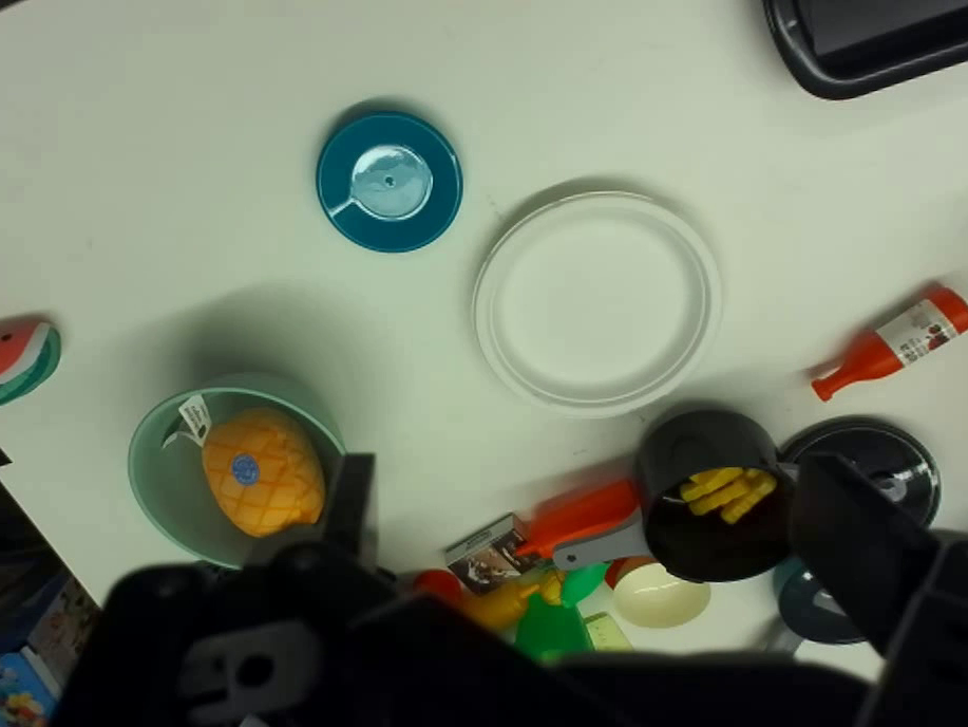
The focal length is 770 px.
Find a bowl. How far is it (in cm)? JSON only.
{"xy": [169, 484], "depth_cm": 59.0}
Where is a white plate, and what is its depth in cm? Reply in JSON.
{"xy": [595, 304], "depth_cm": 56.4}
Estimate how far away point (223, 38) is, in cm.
48.8
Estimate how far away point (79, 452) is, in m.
0.664
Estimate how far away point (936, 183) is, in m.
0.509
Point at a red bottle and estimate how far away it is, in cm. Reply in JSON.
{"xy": [938, 318], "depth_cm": 52.5}
